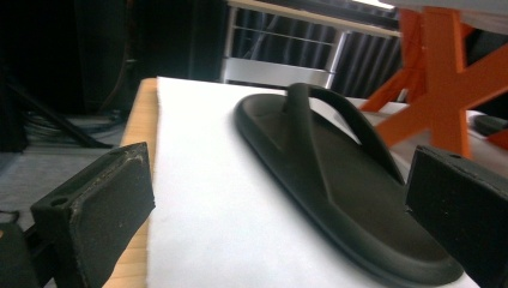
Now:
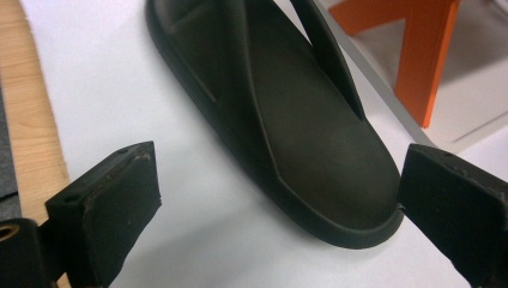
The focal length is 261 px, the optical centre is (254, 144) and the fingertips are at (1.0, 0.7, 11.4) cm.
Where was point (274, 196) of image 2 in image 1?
[325, 218]
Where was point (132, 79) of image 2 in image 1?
[218, 145]
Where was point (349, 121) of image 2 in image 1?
[393, 188]
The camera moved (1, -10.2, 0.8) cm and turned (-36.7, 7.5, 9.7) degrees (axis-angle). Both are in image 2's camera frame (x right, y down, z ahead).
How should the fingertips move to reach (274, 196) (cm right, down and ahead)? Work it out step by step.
Same point in image 1: (325, 218)
Lens distortion: small
Without the rotation = (325, 218) rotated by (36.7, -7.5, -9.7) degrees = (287, 35)
Disparity in y = 35 - 196 = -161 px
Pixels from centre = 35 - 144 = -109 px
Depth = (focal length * move down - pixels from centre * move ahead) / disparity = (261 * (-10.2) - (-109) * 0.8) / (-161) = (-2662.2 - (-87.2)) / (-161) = -2575 / (-161) = 16.0 cm
Right of the camera = (x - centre x) * depth / focal length = (274 - 254) * 16.0 / 261 = 1.2 cm
Down from the camera = (y - centre y) * depth / focal length = (196 - 144) * 16.0 / 261 = 3.2 cm
Offset = (right, down, depth) - fingertips = (1.2, 3.2, 16.0) - (1.0, 0.7, 11.4) = (0.2, 2.5, 4.6) cm
If I closed now, would that point be between the fingertips? no
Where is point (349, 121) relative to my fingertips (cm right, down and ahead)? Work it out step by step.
Same point in image 1: (393, 188)
Lens distortion: small
Without the rotation = (393, 188) rotated by (36.7, -7.5, -9.7) degrees = (357, -11)
Disparity in y = -11 - 121 = -132 px
Pixels from centre = -11 - 144 = -155 px
Depth = (focal length * move down - pixels from centre * move ahead) / disparity = (261 * (-10.2) - (-155) * 0.8) / (-132) = (-2662.2 - (-124)) / (-132) = -2538.2 / (-132) = 19.2 cm
Right of the camera = (x - centre x) * depth / focal length = (349 - 254) * 19.2 / 261 = 7.0 cm
Down from the camera = (y - centre y) * depth / focal length = (121 - 144) * 19.2 / 261 = -1.7 cm
Offset = (right, down, depth) - fingertips = (7.0, -1.7, 19.2) - (1.0, 0.7, 11.4) = (6.0, -2.4, 7.8) cm
If I closed now, would that point be between the fingertips? no
